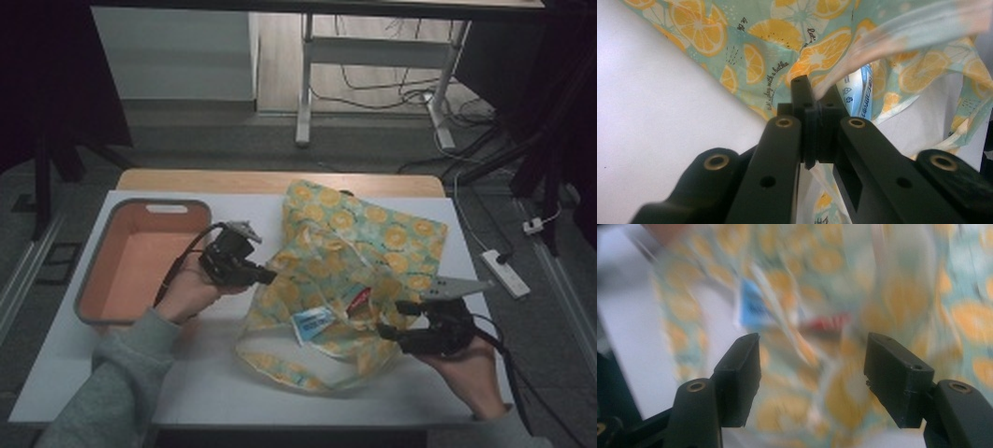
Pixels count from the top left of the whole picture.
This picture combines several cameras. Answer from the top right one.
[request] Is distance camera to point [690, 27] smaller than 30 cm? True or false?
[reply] true
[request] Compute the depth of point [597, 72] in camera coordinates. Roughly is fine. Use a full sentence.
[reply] Looking through the camera, point [597, 72] is about 17 cm away.
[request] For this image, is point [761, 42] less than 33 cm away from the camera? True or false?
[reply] true
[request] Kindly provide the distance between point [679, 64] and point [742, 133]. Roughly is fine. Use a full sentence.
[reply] Between point [679, 64] and point [742, 133], the distance is 9 cm.
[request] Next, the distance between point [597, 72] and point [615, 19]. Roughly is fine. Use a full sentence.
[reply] Point [615, 19] lies at a distance from point [597, 72] of about 5 cm.
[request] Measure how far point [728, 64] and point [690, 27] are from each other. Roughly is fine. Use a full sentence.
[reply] The distance from point [728, 64] to point [690, 27] is 5 cm.
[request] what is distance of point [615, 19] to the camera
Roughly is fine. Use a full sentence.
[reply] In camera coordinates, point [615, 19] has a depth of 18 cm.
